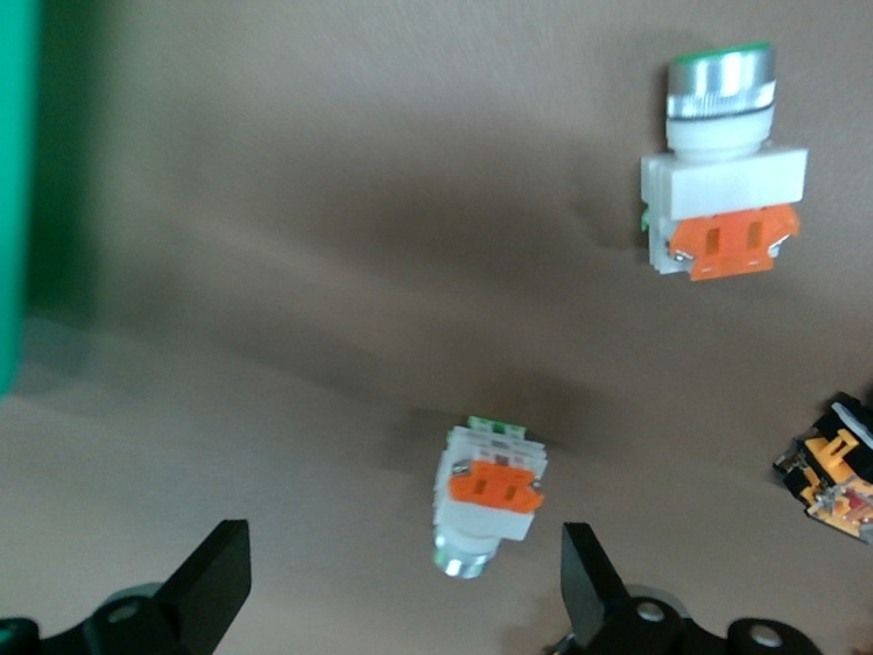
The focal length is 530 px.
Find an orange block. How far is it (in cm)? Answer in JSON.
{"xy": [726, 244], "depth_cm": 15.5}
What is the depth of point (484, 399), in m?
0.212
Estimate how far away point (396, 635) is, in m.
0.279
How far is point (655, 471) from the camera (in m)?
0.227
